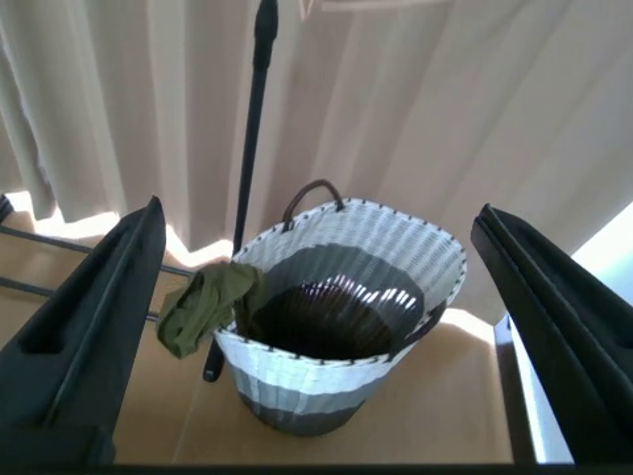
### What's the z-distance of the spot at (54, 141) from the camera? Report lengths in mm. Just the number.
1041

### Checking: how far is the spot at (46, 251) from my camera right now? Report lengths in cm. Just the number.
119.0

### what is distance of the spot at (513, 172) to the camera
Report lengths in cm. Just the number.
96.1

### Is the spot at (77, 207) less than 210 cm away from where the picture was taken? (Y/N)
Y.

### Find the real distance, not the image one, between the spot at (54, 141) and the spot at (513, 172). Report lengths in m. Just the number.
1.103

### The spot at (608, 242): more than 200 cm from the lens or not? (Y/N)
N.

